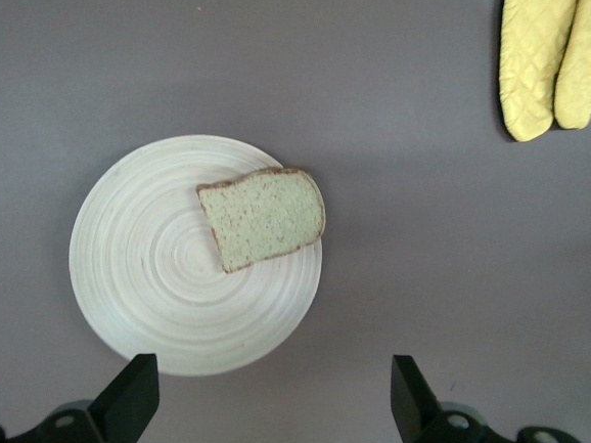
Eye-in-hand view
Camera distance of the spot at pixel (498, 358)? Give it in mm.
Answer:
676 millimeters
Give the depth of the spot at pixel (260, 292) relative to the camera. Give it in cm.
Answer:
53.0 centimeters
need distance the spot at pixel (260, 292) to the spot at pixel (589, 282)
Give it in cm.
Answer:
60.6 centimeters
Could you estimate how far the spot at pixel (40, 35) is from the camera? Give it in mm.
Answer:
447 millimeters
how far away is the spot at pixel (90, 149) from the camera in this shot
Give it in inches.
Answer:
18.8 inches
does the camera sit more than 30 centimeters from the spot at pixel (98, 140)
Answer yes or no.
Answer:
yes
